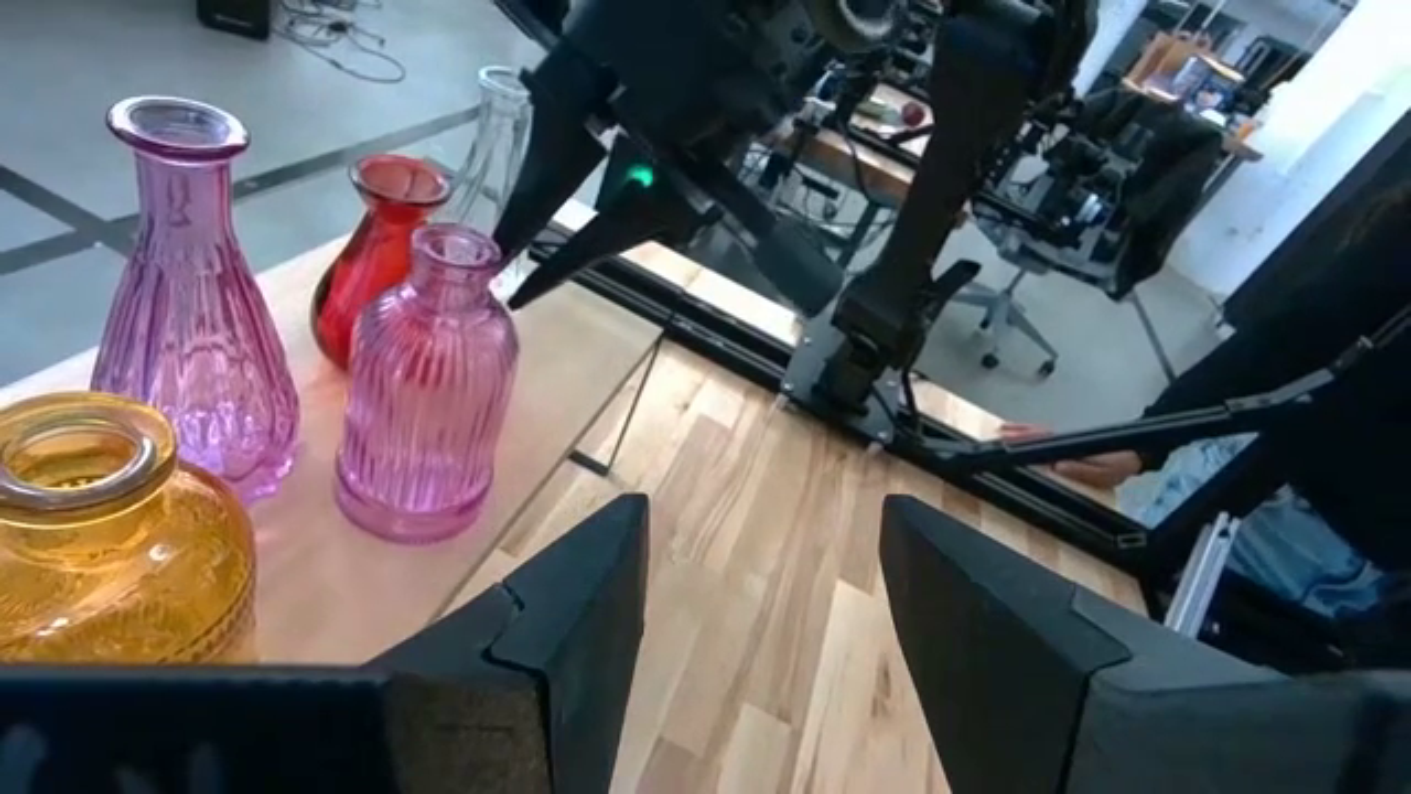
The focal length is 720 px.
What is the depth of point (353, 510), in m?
0.291
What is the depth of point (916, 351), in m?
0.690
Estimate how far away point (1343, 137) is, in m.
4.181
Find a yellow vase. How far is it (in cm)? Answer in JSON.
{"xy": [124, 528], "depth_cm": 14.8}
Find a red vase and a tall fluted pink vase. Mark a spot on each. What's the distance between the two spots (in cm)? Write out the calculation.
Red vase: pixel (404, 188), depth ≈ 31.8 cm
Tall fluted pink vase: pixel (433, 331), depth ≈ 25.1 cm
Difference in the image plane ≈ 8.1 cm
Depth difference = 31.8 - 25.1 = 6.7 cm
Total distance = sqrt(difference in the image plane^2 + depth difference^2) = sqrt(8.1^2 + 6.7^2) = 10.5 cm
